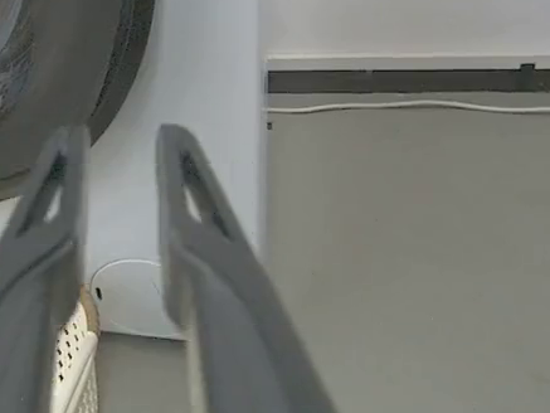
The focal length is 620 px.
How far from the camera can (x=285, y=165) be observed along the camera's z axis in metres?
0.95

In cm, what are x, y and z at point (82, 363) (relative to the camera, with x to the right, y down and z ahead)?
(-15.7, 13.1, 51.1)

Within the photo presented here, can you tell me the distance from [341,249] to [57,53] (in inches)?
19.92

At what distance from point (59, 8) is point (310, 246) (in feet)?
1.68

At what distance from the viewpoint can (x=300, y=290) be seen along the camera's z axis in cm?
77.6

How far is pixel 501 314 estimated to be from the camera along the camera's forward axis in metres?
0.77

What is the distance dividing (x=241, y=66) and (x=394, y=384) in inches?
15.27

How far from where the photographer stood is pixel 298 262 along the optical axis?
0.81 metres

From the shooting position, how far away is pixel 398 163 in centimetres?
96.4

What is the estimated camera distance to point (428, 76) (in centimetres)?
107.0

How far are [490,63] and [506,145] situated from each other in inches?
5.75

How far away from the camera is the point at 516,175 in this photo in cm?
94.6

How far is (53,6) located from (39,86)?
6.5 cm

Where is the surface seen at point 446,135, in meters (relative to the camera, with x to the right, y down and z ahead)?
(0.249, -0.111, 1.013)

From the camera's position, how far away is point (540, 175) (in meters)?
0.95

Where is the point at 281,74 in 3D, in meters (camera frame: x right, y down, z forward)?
(0.012, -0.223, 1.066)

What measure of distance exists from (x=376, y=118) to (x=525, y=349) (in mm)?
433

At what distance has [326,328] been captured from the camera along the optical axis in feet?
2.42
